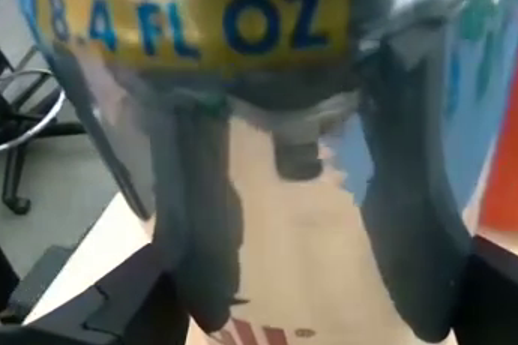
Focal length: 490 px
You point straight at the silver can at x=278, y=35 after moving 0.4 inches to the left and 2.0 inches up.
